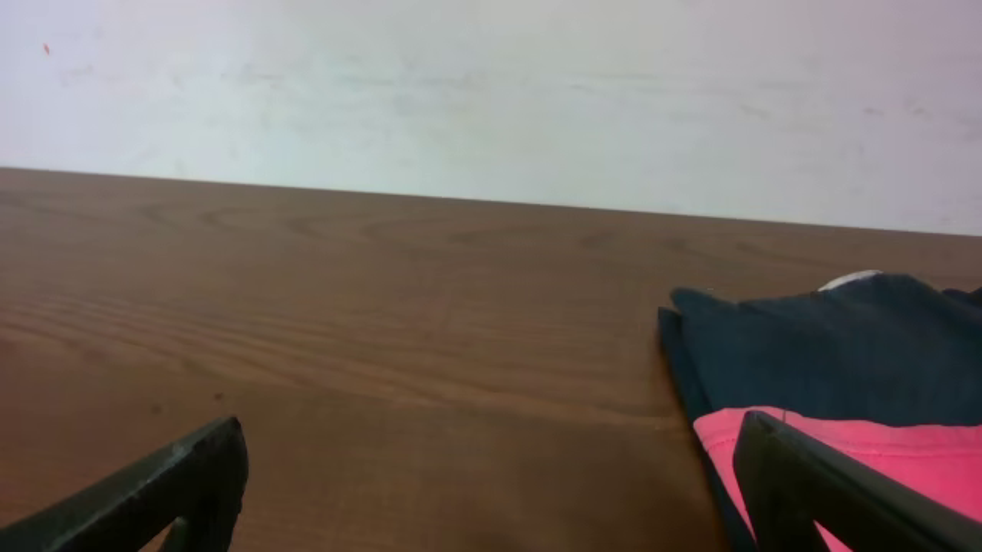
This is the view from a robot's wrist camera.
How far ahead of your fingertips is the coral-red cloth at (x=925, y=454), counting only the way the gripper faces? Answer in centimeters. Approximately 13 centimeters.
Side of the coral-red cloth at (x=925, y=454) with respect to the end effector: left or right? Pretty sure it's right.
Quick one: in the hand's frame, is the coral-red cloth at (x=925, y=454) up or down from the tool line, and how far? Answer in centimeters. Shift 12 centimeters down.
